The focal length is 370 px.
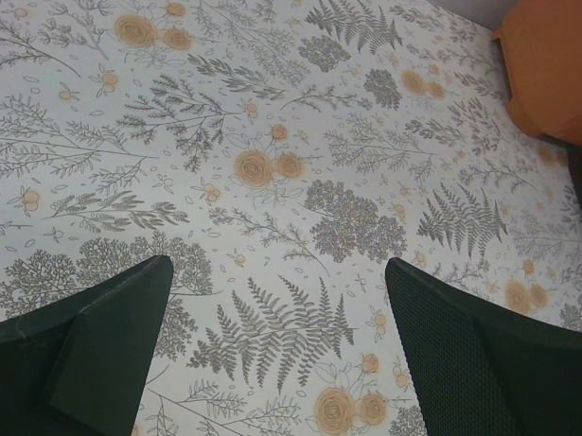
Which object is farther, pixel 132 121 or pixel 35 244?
pixel 132 121

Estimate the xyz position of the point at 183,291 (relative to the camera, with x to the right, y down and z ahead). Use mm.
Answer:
(-90, 61, 305)

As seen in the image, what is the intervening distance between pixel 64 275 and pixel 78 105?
0.492ft

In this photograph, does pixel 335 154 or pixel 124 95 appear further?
pixel 335 154

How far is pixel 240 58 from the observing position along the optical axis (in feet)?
1.334

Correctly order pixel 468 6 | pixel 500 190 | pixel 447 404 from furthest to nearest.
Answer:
pixel 468 6 > pixel 500 190 > pixel 447 404

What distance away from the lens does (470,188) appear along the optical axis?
0.494 m

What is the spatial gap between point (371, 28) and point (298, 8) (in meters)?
0.112

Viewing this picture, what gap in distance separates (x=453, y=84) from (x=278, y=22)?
279 millimetres

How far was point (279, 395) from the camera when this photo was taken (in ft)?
1.020

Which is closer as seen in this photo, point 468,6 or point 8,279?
point 8,279

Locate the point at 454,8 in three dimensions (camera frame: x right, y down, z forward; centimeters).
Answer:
(28.1, -35.9, 64.3)

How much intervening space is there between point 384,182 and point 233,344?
0.821 ft

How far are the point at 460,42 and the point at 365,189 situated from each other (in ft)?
1.174

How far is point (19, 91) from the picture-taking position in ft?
0.988

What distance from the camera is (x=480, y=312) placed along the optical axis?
90 mm

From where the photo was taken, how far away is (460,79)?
0.564 m

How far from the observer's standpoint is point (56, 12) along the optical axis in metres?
0.336

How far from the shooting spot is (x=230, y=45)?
0.407m

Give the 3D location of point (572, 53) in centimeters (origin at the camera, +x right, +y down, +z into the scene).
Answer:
(36.6, -21.5, 49.2)

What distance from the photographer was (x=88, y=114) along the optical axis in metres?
0.319

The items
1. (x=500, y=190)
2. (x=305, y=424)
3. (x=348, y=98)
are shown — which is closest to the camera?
(x=305, y=424)

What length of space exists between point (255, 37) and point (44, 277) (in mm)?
330
